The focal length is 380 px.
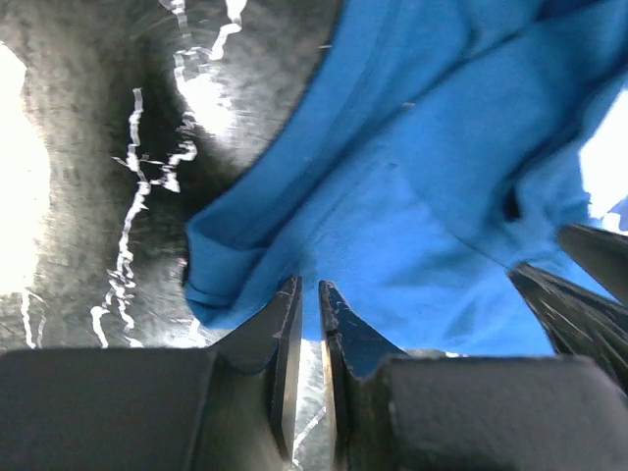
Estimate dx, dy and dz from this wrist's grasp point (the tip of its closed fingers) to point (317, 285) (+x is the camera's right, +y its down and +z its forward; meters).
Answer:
(0.003, 0.001, 0.018)

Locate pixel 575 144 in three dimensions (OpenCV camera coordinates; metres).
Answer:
(0.129, -0.047, 0.187)

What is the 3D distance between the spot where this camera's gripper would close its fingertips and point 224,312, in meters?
0.037

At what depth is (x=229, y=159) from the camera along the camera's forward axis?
0.442ft

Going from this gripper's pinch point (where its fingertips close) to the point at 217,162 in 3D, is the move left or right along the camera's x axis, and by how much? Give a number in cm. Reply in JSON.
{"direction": "left", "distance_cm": 3.2}

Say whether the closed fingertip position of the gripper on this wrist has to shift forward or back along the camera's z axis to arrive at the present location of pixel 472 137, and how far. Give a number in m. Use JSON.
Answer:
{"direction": "forward", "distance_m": 0.021}

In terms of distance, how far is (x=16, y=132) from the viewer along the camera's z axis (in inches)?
4.12

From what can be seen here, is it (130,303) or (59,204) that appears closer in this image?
(59,204)

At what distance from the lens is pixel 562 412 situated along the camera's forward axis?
0.100 feet

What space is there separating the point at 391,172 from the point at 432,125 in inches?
1.05

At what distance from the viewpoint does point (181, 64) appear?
115mm

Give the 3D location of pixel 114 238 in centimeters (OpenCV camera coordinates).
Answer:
(-6.9, 0.0, 13.0)

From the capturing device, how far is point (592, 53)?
6.62 inches

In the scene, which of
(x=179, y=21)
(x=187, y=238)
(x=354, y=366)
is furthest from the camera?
(x=187, y=238)

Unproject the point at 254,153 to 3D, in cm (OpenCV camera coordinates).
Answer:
(-2.2, -3.1, 13.8)

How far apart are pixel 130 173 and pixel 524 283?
162mm

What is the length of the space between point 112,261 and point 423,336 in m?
0.156

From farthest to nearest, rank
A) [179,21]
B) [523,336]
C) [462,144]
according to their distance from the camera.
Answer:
[523,336]
[462,144]
[179,21]

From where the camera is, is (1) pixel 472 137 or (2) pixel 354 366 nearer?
(2) pixel 354 366

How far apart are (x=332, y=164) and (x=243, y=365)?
0.326 ft

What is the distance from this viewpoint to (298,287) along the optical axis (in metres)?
0.140

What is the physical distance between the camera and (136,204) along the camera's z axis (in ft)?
0.420

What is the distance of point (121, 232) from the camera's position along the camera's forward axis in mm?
130

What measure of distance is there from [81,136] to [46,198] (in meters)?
0.022

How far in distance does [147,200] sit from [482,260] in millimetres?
161

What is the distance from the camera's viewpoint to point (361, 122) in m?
0.148

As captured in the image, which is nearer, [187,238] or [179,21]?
[179,21]
